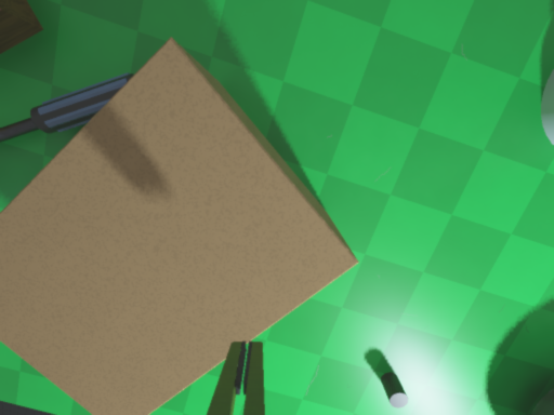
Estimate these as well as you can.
### which of the surface at <340, 413> and the screwdriver located at <67, 109> does the camera see from farther away
A: the surface at <340, 413>
B: the screwdriver located at <67, 109>
A

### How far away from the viewer does the surface at <4, 304> sit?
A: 13.9 cm
B: 29.7 cm
C: 6.5 cm
A

### Any idea how far the box located at <158, 243> is from the screwdriver located at <67, 109>?
A: 21.1 cm
B: 34.3 cm
C: 13.0 cm
C

### Where along the depth axis is the cap located at <394, 390>, counting from the camera?
A: 13.7 cm
B: 23.9 cm
C: 41.7 cm
D: 72.8 cm
B

### How far is the box located at <158, 243> from where the picture was taken?
A: 13.0 cm
B: 28.5 cm
C: 5.9 cm
A

### Estimate how far from the lens the surface at <386, 310> is.
A: 24.1 cm
B: 36.0 cm
A

### Estimate how far from the lens the surface at <319, 68> is.
A: 35.8 cm
B: 19.5 cm
B

### The surface at <345, 213> is how far from the camera?
A: 22.0 cm
B: 12.2 cm
A

